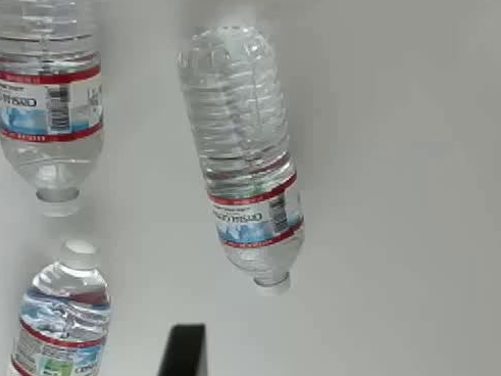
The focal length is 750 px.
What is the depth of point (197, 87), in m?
0.47
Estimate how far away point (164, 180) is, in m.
0.55
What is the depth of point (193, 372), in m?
0.14
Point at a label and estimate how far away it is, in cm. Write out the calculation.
Location: (48, 106)
Endpoints: (46, 76), (48, 142)
Apparent size = √((48 − 46)² + (142 − 76)²) = 66 px
Actual size ≈ 3.9 cm
Distance from the camera = focal length × actual size ÷ apparent size = 750 × 3.9 ÷ 66 = 44.3 cm
